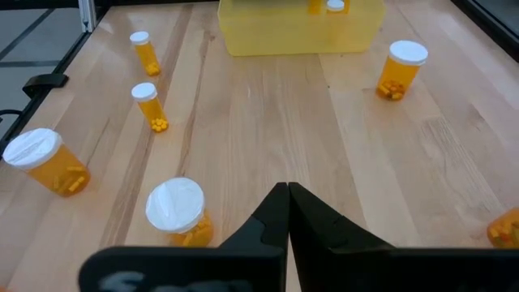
<question>To protect a centred gripper from the small amber medicine bottle seen at <177, 216>, on which side should a bumper pad go, left or right? Answer in JSON.</question>
<answer>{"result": "left"}</answer>
<question>Would the round white cap seen at <143, 90> lead if the small amber medicine bottle seen at <177, 216> and the round white cap seen at <143, 90> got reeled in toward the camera together? Answer in JSON.</question>
<answer>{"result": "no"}</answer>
